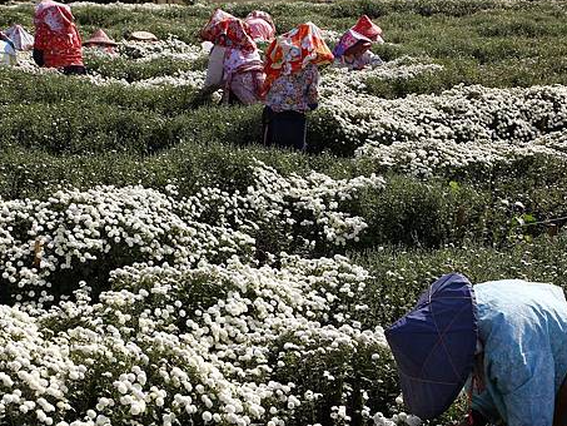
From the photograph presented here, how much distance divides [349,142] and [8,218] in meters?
4.77

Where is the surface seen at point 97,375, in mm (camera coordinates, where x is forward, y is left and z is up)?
(4169, 926, -806)

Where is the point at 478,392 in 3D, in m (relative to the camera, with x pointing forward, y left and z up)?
(3.89, -0.89, -0.82)

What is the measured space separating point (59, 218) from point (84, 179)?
97 centimetres

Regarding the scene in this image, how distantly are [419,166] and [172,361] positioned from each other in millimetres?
4965

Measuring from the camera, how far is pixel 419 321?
11.5 feet

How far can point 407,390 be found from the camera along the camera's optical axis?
3.61 meters

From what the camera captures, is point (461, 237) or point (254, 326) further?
point (461, 237)

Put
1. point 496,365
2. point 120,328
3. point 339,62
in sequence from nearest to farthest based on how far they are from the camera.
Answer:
point 496,365 → point 120,328 → point 339,62

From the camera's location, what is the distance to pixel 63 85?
11693 mm

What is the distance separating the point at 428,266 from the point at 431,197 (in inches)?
67.9

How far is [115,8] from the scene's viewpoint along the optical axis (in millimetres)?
23937

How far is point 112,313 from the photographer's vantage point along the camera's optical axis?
516 cm

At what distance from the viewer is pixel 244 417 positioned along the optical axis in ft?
13.0

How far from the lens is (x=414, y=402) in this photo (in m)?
3.58

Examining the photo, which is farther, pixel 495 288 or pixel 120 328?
pixel 120 328

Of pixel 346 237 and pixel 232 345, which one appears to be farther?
pixel 346 237

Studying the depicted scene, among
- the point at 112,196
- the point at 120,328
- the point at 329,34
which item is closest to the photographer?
the point at 120,328

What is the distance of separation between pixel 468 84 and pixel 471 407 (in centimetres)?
1021

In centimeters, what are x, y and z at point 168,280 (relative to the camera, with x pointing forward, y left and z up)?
(557, 76, -44)

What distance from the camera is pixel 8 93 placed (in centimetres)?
1130

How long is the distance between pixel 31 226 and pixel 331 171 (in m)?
3.06

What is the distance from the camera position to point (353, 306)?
217 inches
